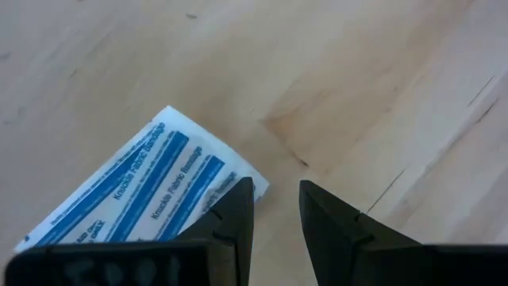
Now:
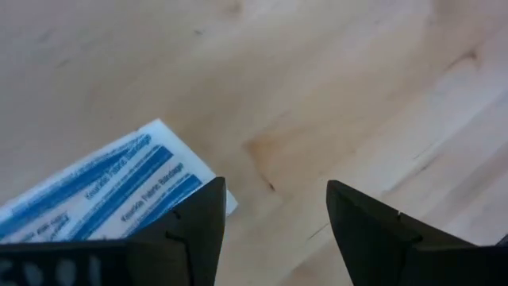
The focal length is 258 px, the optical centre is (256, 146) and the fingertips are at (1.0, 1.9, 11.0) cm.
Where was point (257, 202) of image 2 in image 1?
[291, 181]
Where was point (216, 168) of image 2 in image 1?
[238, 147]
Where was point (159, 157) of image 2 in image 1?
[177, 144]
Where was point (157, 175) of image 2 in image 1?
[178, 163]
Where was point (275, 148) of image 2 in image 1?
[296, 119]
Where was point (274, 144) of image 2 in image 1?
[295, 115]
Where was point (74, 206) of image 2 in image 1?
[106, 209]
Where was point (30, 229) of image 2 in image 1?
[71, 239]
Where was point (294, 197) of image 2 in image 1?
[331, 171]
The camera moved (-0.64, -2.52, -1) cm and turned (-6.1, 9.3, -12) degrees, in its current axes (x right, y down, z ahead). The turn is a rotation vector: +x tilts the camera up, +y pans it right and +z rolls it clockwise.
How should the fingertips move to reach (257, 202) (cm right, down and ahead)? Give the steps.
Same point in image 1: (291, 181)
Lens distortion: small
Corrected for the turn = (291, 181) rotated by (6.1, -9.3, 12) degrees = (244, 155)
Disparity in y = 155 - 202 = -47 px
Pixels from centre = 155 - 146 = 9 px
Depth = (focal length * move down - pixels from centre * move ahead) / disparity = (258 * (-2.52) - 9 * (-1)) / (-47) = (-650.16 - (-9)) / (-47) = -641.16 / (-47) = 13.6 cm
Right of the camera = (x - centre x) * depth / focal length = (257 - 256) * 13.6 / 258 = 0.1 cm
Down from the camera = (y - centre y) * depth / focal length = (202 - 146) * 13.6 / 258 = 3.0 cm
Offset = (right, down, depth) - fingertips = (0.1, 3.0, 13.6) - (1.0, 1.9, 11.0) = (-0.9, 1.1, 2.6) cm
Would closing now pinch that exact spot? no
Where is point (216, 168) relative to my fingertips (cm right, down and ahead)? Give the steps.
Same point in image 1: (238, 147)
Lens distortion: small
Corrected for the turn = (238, 147) rotated by (6.1, -9.3, 12) degrees = (198, 111)
Disparity in y = 111 - 168 = -57 px
Pixels from centre = 111 - 146 = -35 px
Depth = (focal length * move down - pixels from centre * move ahead) / disparity = (258 * (-2.52) - (-35) * (-1)) / (-57) = (-650.16 - 35) / (-57) = -685.16 / (-57) = 12.0 cm
Right of the camera = (x - centre x) * depth / focal length = (216 - 256) * 12.0 / 258 = -1.9 cm
Down from the camera = (y - centre y) * depth / focal length = (168 - 146) * 12.0 / 258 = 1.0 cm
Offset = (right, down, depth) - fingertips = (-1.9, 1.0, 12.0) - (1.0, 1.9, 11.0) = (-2.9, -0.9, 1.0) cm
Would closing now pinch that exact spot? maybe
